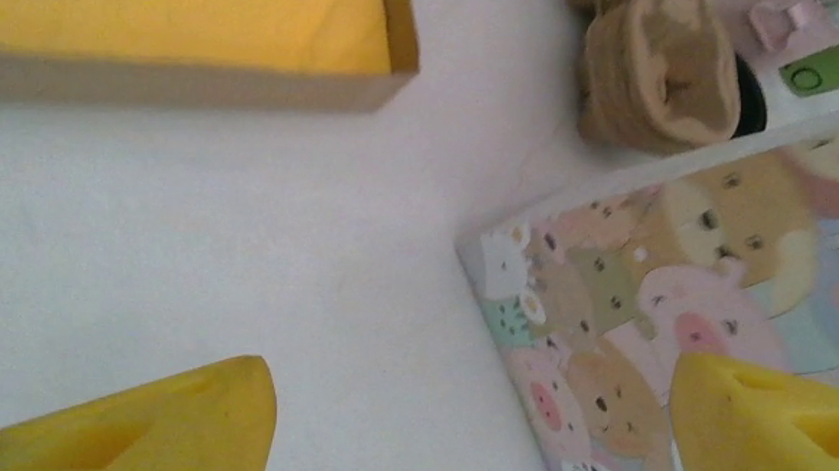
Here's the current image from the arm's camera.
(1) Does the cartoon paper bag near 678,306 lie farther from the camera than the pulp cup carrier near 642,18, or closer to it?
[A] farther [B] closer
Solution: [B]
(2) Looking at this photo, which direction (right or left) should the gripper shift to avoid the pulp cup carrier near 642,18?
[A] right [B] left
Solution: [B]
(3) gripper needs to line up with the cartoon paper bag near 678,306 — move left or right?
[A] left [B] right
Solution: [B]
